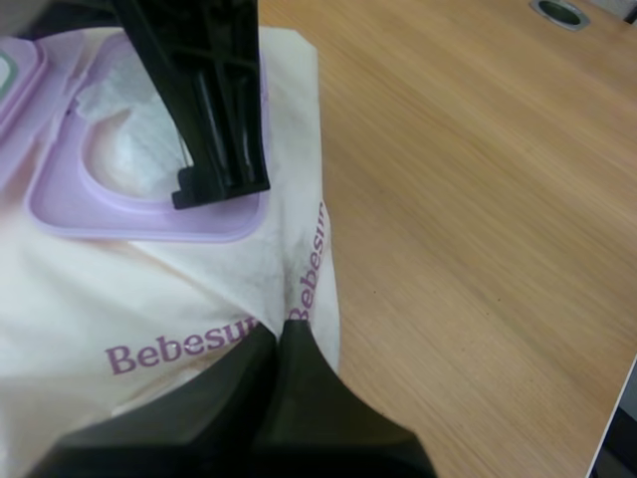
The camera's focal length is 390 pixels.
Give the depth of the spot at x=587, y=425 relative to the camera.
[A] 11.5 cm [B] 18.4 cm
B
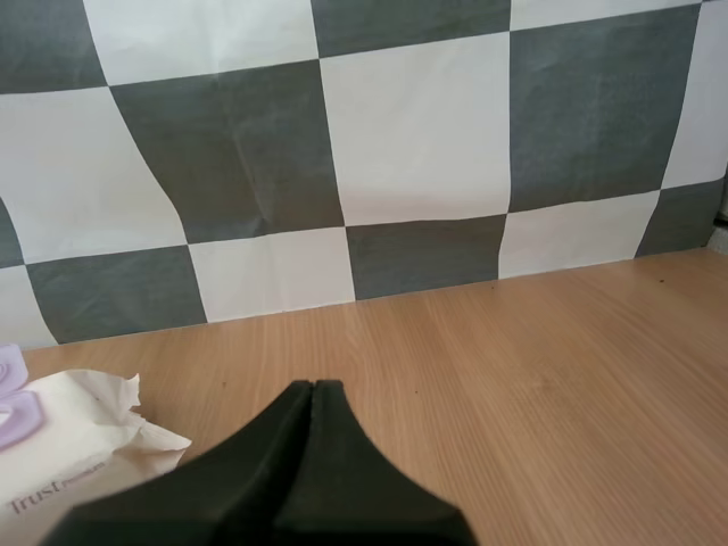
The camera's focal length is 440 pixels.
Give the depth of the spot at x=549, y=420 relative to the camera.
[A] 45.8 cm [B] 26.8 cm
B
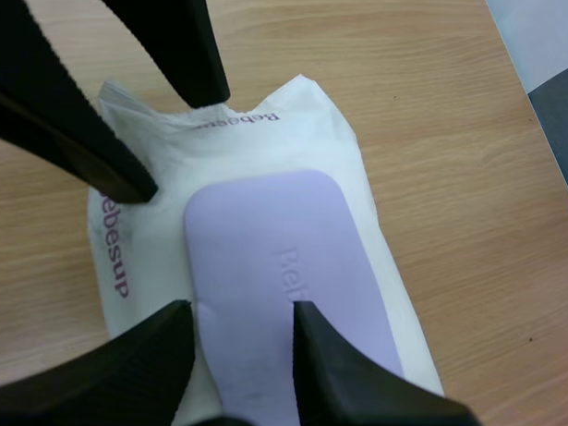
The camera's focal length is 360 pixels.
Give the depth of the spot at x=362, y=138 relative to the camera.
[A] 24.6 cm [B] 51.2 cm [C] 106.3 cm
A
